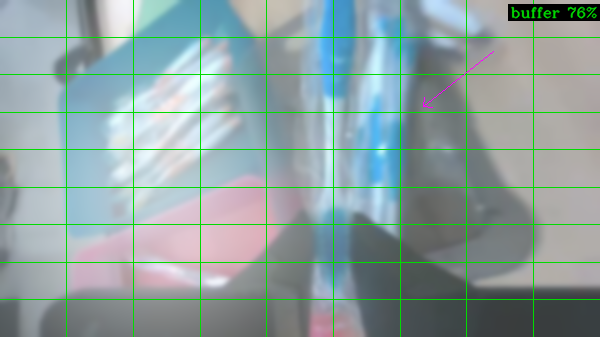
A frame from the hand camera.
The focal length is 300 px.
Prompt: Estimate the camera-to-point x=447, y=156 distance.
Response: 9.3 inches.

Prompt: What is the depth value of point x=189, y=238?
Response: 13.2 inches.

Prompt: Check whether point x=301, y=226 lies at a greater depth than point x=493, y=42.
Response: Nope.

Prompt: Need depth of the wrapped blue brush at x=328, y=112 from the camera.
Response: 3.9 inches.

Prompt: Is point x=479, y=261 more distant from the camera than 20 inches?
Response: Nope.

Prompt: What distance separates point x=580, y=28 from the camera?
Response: 8.2 inches.

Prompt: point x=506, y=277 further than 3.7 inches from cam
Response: Yep.

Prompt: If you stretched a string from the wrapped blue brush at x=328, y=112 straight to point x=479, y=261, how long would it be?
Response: 7.5 inches.

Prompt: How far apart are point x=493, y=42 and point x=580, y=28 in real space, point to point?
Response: 2.0 inches.

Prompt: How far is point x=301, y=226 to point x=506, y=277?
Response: 7.8 inches.

